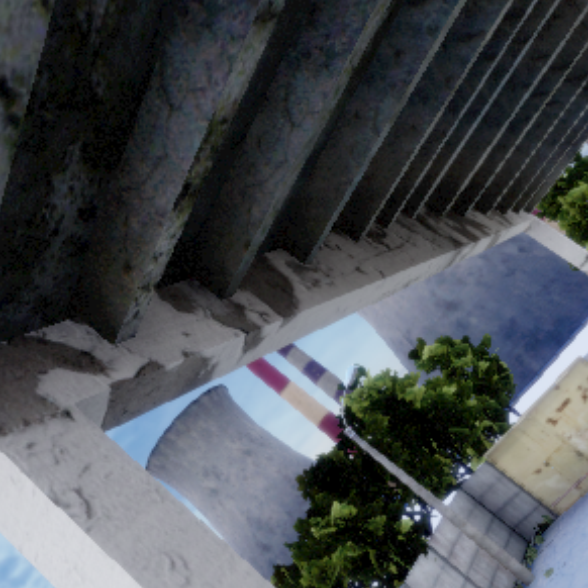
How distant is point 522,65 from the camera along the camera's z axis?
27.2 feet

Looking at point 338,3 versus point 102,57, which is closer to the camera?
point 102,57

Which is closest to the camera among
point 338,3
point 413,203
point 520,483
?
point 338,3

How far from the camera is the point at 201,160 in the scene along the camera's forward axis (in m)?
2.48

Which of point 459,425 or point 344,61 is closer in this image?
point 344,61

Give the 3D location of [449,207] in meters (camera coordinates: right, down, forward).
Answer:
(1.94, -1.00, 8.88)

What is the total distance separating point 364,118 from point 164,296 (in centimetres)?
192

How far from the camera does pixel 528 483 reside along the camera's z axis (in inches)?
1081

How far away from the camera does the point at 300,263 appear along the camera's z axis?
15.6ft

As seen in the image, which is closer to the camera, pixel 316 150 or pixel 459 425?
pixel 316 150

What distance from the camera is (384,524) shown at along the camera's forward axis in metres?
24.8

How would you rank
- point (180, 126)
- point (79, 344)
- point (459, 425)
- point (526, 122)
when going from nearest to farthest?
point (180, 126) < point (79, 344) < point (526, 122) < point (459, 425)

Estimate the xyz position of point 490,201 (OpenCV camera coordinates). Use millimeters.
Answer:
(2965, -1295, 10778)

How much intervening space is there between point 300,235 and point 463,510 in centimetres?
2562

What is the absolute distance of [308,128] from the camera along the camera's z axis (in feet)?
10.8

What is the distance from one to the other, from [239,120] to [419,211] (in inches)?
197

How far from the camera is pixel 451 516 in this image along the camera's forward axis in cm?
2432

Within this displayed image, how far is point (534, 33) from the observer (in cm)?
718

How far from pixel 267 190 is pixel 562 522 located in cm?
2707

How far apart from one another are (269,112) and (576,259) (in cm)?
1148

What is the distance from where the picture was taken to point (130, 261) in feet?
8.59

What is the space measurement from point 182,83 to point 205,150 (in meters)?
0.22

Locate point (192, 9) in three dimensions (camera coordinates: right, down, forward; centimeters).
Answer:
(-35, -90, 235)
